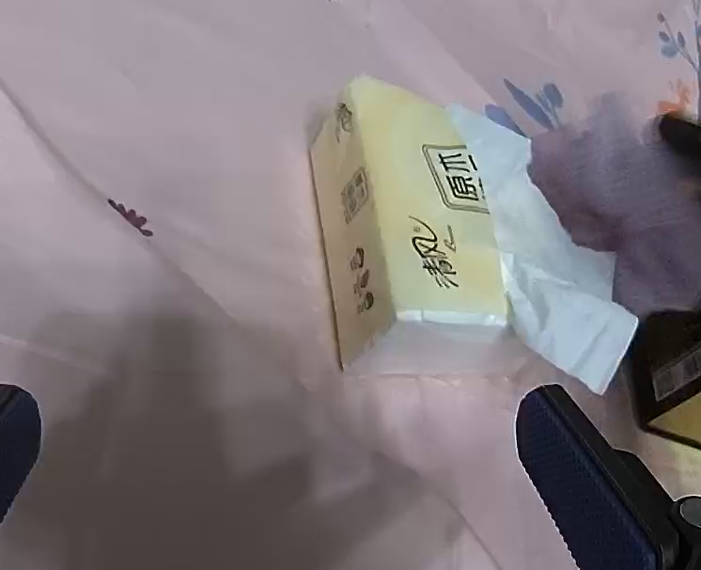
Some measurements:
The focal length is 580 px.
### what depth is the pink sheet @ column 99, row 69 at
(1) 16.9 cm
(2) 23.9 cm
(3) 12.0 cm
2

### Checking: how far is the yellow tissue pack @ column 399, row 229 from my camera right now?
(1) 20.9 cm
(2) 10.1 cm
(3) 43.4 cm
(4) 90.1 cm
1

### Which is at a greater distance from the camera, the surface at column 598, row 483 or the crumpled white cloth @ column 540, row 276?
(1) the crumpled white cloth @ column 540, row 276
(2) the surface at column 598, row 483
1

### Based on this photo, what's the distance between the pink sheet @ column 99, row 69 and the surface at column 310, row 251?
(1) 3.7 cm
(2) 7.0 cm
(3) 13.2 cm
3

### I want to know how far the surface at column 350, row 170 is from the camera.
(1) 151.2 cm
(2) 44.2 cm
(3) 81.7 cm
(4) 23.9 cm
4

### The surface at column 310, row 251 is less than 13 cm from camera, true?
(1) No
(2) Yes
1

